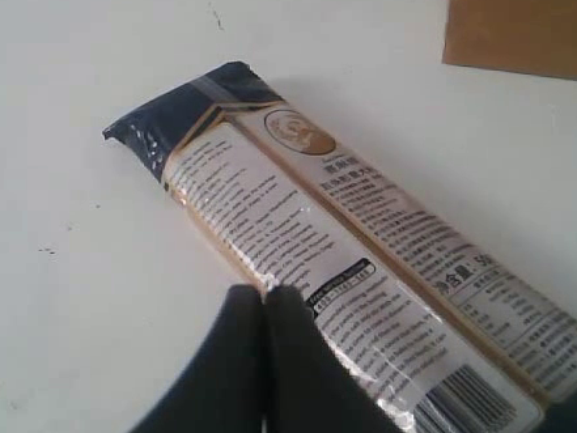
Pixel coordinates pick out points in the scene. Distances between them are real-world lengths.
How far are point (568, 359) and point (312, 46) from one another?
26.7 centimetres

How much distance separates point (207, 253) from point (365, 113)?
134 mm

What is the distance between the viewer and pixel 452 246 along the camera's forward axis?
10.61 inches

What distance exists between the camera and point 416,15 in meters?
0.45

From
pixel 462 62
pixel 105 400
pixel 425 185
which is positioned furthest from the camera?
pixel 462 62

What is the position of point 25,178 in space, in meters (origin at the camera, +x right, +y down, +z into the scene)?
(-0.145, -0.021, 0.350)

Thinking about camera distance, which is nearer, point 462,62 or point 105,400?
point 105,400

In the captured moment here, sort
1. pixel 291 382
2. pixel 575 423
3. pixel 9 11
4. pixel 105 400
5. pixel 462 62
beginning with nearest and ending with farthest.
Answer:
pixel 291 382 → pixel 575 423 → pixel 105 400 → pixel 462 62 → pixel 9 11

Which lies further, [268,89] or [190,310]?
[268,89]

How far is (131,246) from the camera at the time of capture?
311 mm

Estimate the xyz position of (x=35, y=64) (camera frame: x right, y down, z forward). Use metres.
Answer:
(-0.174, -0.104, 0.431)

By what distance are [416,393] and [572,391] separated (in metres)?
0.05

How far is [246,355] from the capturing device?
0.09 meters

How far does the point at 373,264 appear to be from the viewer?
0.26 meters

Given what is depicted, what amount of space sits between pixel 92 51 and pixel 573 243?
1.067ft

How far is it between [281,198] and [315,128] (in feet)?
0.18

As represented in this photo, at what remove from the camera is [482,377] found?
22.9 centimetres

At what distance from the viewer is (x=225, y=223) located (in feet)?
0.95

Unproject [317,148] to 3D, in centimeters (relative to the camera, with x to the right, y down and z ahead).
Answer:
(1.4, -3.3, 31.5)

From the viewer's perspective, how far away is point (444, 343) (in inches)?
9.40

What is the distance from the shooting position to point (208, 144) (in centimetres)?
31.7

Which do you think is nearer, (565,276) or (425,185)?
(565,276)

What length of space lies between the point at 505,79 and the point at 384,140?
0.310 ft
